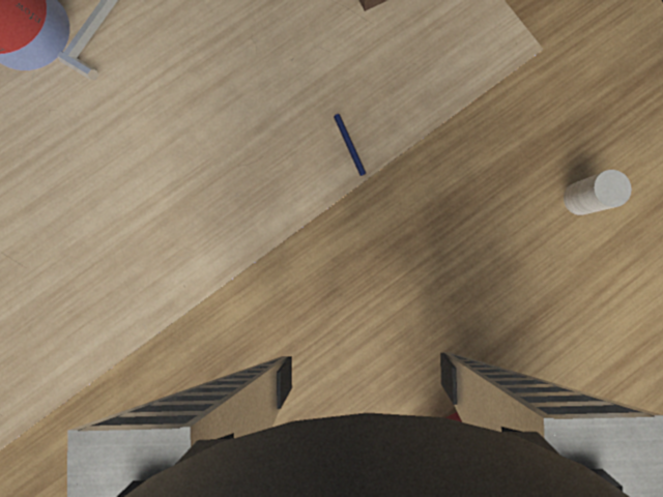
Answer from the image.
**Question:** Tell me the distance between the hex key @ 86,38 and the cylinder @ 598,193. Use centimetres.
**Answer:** 30cm.

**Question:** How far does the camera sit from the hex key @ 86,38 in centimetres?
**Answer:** 21cm.

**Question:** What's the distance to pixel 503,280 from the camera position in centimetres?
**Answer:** 19cm.

